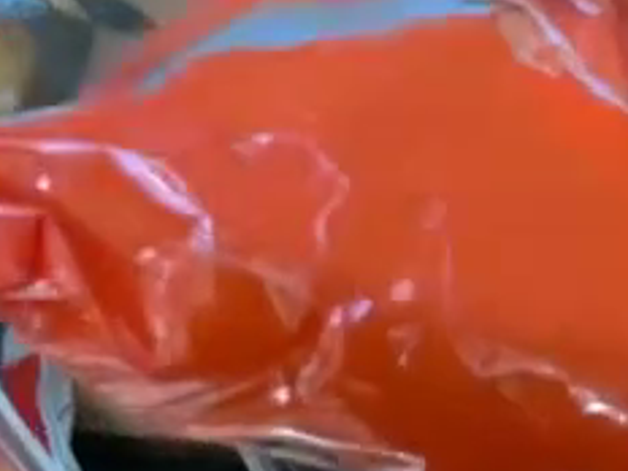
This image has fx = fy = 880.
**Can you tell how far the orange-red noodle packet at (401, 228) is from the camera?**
It's roughly 2.7 in from the lens.

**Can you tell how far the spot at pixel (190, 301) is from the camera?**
It's roughly 2.7 in from the lens.

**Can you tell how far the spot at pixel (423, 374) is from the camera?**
It's roughly 2.6 in from the lens.

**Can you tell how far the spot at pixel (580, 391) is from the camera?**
It's roughly 2.5 in from the lens.

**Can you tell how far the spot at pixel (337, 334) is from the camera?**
It's roughly 2.6 in from the lens.

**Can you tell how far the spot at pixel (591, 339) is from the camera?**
It's roughly 2.5 in from the lens.

